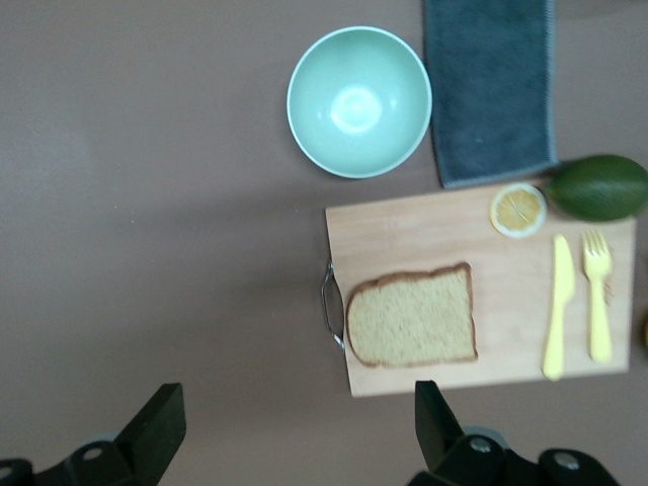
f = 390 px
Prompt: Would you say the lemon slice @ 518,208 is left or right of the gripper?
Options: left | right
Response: right

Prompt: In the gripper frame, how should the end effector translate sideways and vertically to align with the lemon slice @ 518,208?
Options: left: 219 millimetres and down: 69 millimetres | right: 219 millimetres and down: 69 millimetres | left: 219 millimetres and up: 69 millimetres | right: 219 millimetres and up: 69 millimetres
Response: right: 219 millimetres and up: 69 millimetres

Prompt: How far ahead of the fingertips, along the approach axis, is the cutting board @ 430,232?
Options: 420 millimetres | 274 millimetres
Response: 274 millimetres

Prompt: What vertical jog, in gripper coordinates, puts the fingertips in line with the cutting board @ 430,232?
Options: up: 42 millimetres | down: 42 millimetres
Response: up: 42 millimetres

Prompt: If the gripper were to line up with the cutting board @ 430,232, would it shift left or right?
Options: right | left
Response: right

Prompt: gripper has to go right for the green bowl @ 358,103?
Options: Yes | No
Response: Yes

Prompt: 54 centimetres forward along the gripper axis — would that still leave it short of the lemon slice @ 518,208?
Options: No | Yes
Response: No

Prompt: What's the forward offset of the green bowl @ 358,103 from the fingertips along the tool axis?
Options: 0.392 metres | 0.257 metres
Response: 0.257 metres

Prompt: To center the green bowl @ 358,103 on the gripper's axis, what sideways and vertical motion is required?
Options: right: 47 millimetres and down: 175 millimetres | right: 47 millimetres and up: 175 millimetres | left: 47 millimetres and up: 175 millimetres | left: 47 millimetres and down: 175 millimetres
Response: right: 47 millimetres and up: 175 millimetres

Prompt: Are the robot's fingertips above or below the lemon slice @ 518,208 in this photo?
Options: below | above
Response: below

